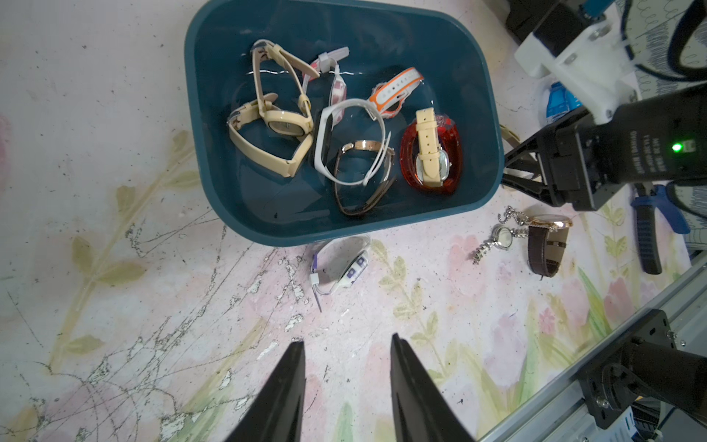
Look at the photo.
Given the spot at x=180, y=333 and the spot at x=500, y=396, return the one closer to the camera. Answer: Looks like the spot at x=180, y=333.
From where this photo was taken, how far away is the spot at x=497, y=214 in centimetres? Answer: It's 30.2 centimeters away.
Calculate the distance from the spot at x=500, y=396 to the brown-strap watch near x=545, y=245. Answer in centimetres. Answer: Around 16.9 centimeters.
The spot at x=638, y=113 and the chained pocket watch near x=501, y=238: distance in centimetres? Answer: My estimate is 15.2 centimeters.
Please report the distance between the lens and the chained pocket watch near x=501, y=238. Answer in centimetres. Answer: 29.3 centimeters, roughly.
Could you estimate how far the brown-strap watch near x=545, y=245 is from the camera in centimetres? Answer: Its depth is about 28.8 centimeters.
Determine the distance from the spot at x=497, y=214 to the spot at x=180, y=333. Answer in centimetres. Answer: About 34.1 centimeters apart.
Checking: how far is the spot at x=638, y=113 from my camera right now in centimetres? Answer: Depth: 17.4 centimeters.
